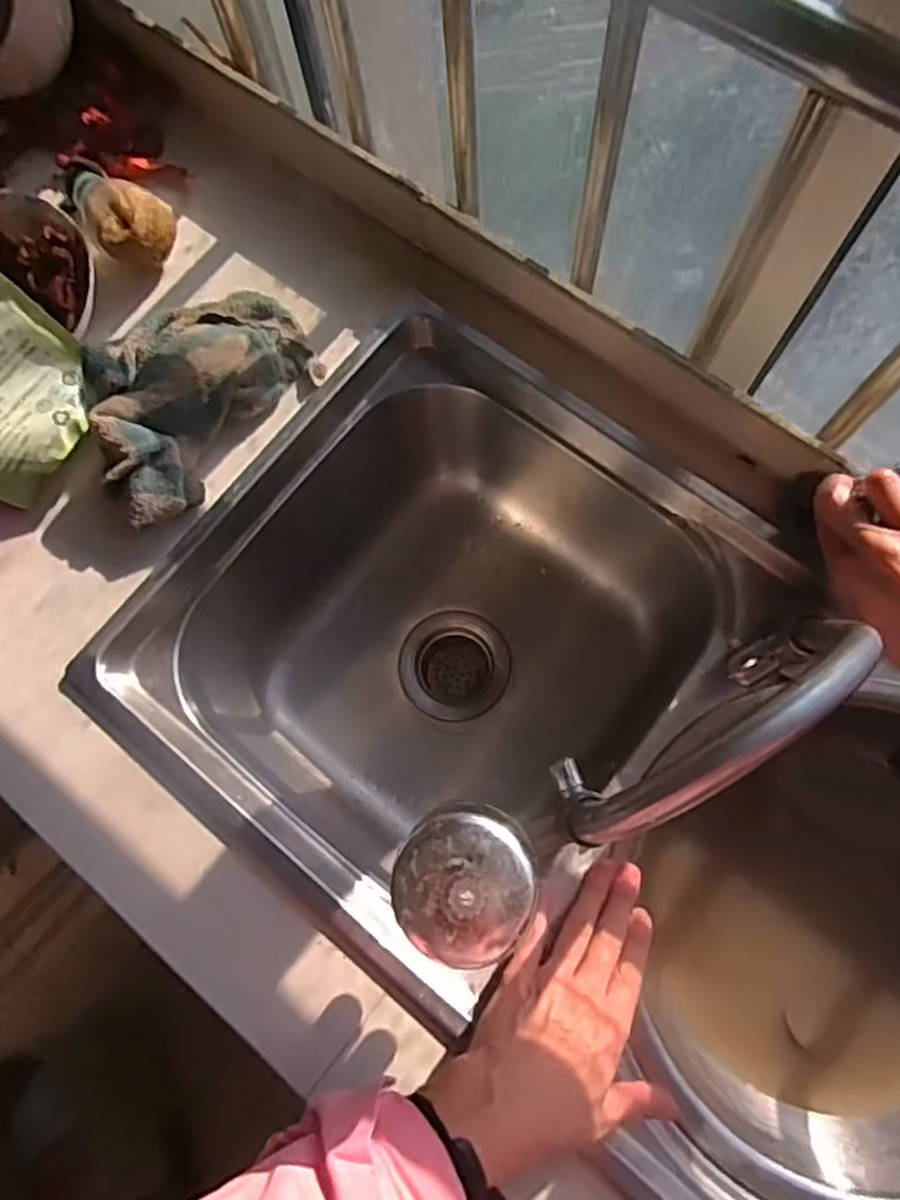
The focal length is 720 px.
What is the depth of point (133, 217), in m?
0.575
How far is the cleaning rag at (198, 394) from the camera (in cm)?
56.3
